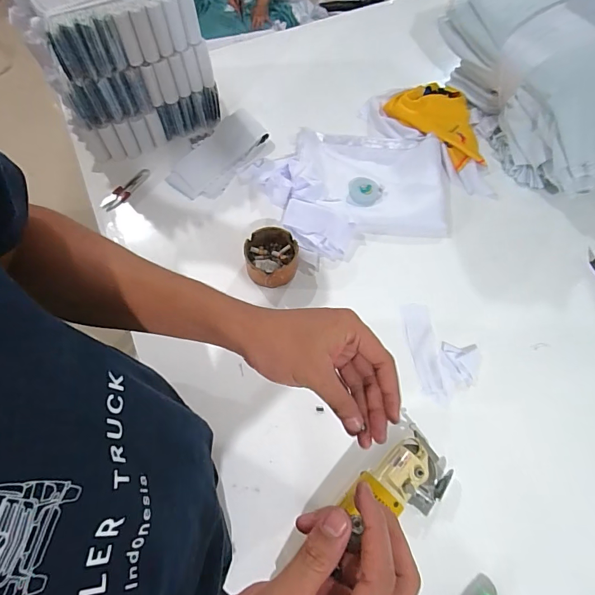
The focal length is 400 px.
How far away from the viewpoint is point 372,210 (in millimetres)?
691

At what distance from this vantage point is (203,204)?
28.16 inches

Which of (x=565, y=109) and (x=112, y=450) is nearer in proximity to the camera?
(x=112, y=450)

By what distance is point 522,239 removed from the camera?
26.42 inches

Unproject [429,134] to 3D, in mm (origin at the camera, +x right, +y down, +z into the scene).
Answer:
(240, -296, 726)

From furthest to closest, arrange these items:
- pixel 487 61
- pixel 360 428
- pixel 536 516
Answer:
1. pixel 487 61
2. pixel 536 516
3. pixel 360 428

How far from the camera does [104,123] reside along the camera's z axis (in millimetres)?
685

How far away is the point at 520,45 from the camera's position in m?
0.631

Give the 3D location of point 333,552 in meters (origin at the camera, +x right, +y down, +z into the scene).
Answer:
(0.021, 0.152, 0.238)

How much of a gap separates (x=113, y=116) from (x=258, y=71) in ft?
1.179

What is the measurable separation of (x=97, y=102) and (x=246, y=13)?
2.048 meters

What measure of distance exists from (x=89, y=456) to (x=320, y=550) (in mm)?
149

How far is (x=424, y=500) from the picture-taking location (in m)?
0.496

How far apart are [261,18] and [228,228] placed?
2.093m

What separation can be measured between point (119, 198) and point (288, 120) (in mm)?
427

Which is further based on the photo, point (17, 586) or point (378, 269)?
point (378, 269)

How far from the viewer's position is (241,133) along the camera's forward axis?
0.747 m

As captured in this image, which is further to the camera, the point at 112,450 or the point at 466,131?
the point at 466,131

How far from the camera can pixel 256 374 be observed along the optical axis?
579mm

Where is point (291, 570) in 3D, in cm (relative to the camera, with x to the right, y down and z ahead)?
(-0.4, 16.0, 23.4)

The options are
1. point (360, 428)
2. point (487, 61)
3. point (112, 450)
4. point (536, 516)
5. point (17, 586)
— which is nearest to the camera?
point (17, 586)

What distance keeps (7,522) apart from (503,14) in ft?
2.825

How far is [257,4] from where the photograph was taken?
2.205 meters
